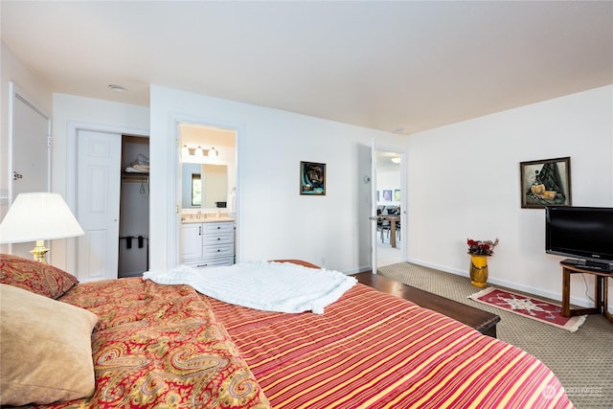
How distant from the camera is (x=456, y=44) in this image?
204cm

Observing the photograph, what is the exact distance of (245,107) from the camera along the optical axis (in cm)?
333

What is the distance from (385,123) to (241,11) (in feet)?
9.74

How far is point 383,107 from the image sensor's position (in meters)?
3.44

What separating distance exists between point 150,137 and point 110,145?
1091 mm

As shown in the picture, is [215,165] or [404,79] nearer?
[404,79]

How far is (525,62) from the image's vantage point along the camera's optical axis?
2.31m

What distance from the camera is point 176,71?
249cm

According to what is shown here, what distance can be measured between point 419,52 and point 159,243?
315 centimetres

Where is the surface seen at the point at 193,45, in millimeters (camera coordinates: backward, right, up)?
(-2084, -919, 1298)

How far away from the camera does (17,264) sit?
4.04ft

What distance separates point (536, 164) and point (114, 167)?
554 centimetres

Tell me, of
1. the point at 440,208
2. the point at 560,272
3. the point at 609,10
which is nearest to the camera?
the point at 609,10

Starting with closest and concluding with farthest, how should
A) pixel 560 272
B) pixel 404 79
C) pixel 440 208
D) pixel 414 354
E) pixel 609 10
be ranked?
pixel 414 354 < pixel 609 10 < pixel 404 79 < pixel 560 272 < pixel 440 208

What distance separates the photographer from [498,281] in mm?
3658

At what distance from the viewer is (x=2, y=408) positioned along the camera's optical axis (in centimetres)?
57

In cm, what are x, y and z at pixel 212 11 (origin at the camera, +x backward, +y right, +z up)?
(-171, -63, 129)

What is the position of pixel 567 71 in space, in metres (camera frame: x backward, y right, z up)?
(-2.47, 2.53, 1.29)

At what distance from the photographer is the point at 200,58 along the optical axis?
228 cm

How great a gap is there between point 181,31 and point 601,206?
4518mm

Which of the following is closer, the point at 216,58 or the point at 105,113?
the point at 216,58

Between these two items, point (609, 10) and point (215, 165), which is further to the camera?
point (215, 165)

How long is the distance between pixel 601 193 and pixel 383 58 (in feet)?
9.54
